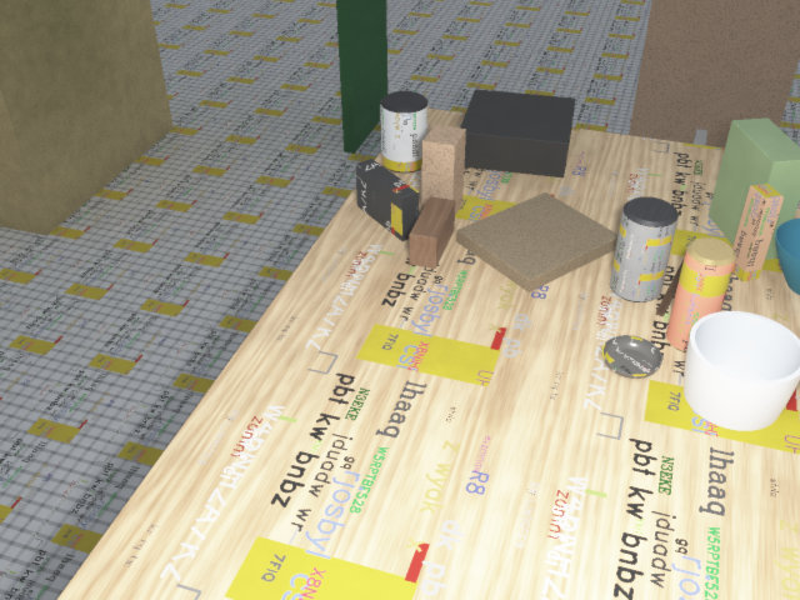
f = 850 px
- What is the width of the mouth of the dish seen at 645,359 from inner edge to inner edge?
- 6.5 centimetres
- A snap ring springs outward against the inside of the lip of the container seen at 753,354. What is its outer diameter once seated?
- 10.8 centimetres
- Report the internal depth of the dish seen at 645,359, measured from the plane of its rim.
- 1.3 centimetres
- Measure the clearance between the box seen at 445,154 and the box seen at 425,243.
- 2.0 centimetres
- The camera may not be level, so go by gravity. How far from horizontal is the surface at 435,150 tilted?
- 89 deg
